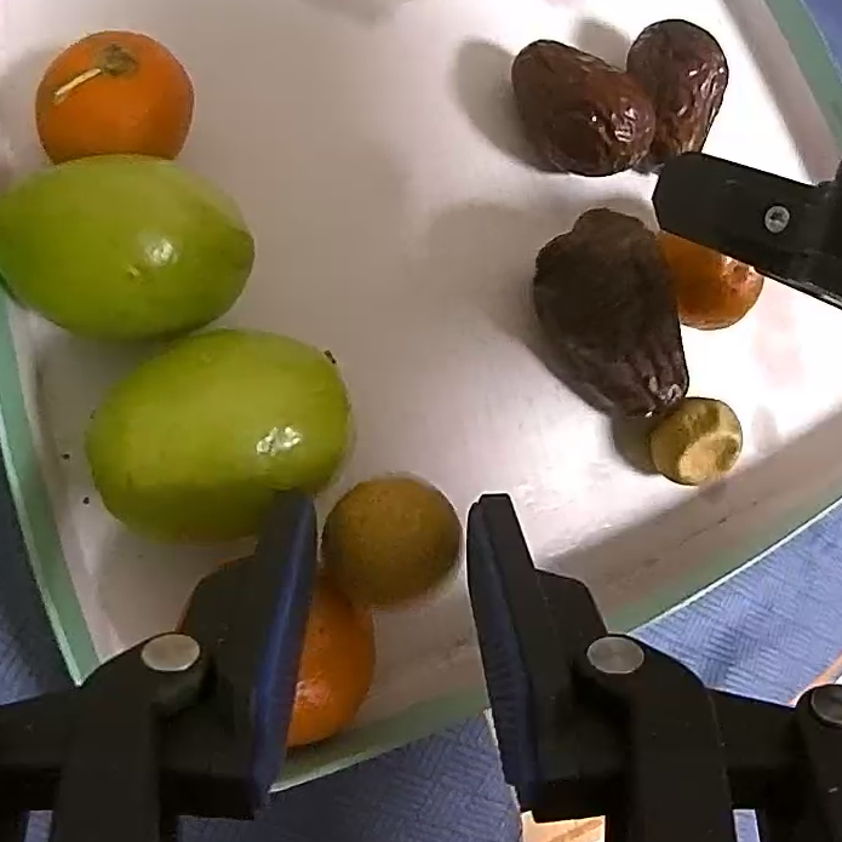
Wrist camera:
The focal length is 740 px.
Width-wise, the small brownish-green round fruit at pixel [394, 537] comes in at 2.4 cm.
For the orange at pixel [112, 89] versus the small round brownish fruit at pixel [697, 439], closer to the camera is the orange.
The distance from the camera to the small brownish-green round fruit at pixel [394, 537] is 12.2 cm.
